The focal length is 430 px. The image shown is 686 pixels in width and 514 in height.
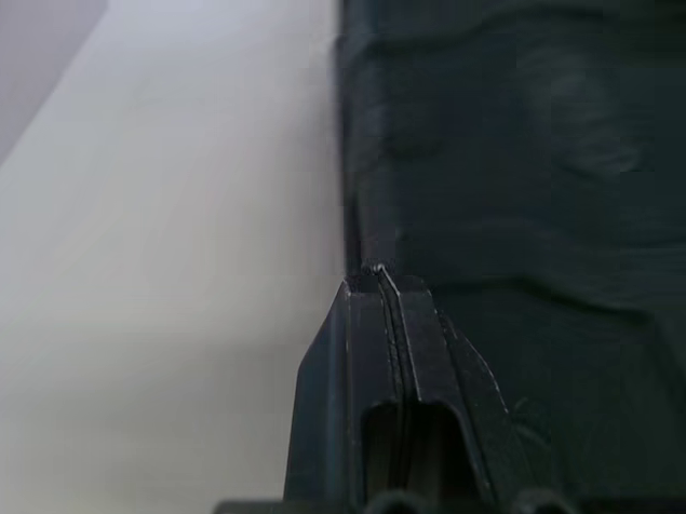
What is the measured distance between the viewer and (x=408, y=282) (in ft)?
0.255

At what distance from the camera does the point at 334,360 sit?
63 mm

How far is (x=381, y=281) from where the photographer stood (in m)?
0.078

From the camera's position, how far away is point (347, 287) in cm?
7.5

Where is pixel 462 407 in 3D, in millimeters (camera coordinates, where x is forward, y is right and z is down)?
(58, 16, 21)

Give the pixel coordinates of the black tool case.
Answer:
(515, 161)

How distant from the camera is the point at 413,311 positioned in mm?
71

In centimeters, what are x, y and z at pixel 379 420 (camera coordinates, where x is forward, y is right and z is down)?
(5.8, 0.5, 2.2)

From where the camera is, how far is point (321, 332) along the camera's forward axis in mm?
69

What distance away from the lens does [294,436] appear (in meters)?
0.056

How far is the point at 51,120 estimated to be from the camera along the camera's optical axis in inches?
7.12
